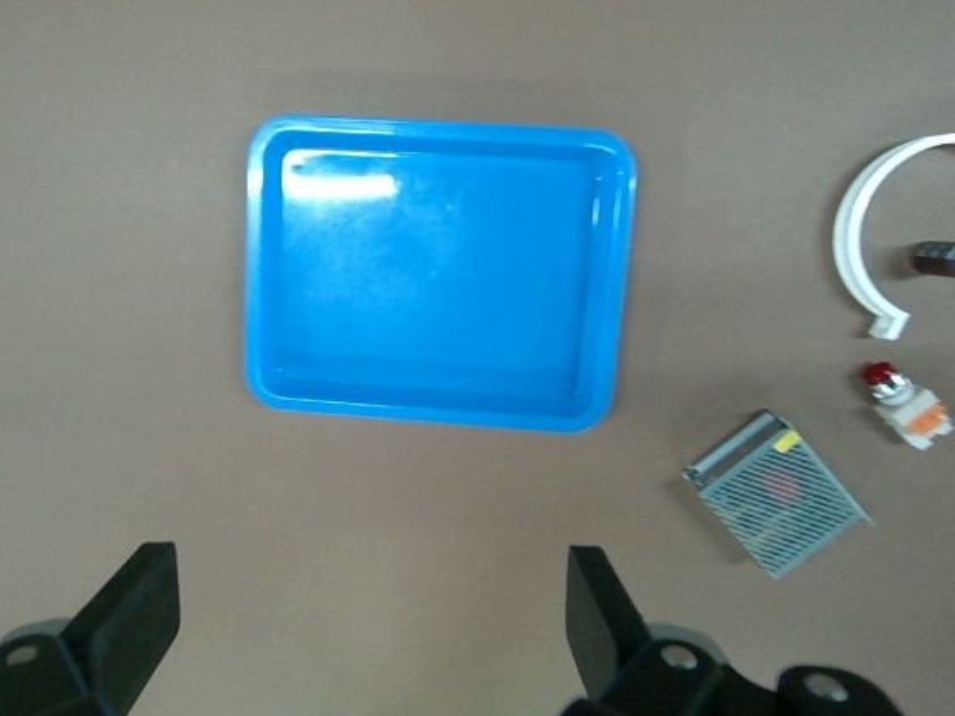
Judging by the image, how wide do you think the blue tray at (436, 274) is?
The blue tray at (436, 274): about 33.2 cm.

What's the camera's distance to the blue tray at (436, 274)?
I'd estimate 61.0 cm.

